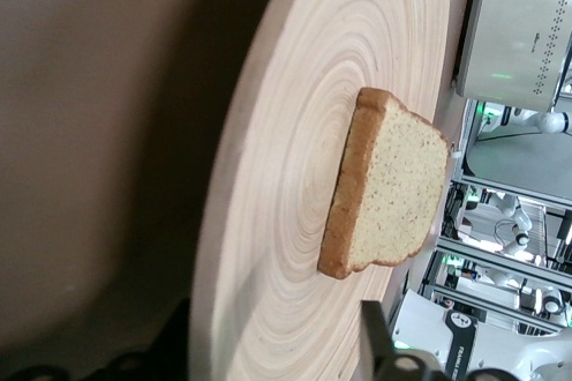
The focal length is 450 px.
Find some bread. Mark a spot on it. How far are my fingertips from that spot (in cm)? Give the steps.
Where the fingertips would meet: pixel (282, 321), depth: about 16.4 cm
Bread: pixel (388, 194), depth: about 28.9 cm
Forward = object depth - fingertip depth = 28.9 - 16.4 = 12.5 cm
Right of the fingertips: about 6.1 cm
Down from the fingertips: about -3.5 cm
Distance = sqrt(forward^2 + right^2 + down^2) = sqrt(12.5^2 + 6.1^2 + (-3.5)^2) = 14.3 cm
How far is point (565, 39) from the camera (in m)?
0.714
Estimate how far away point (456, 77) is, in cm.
86.2
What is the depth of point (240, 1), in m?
0.161
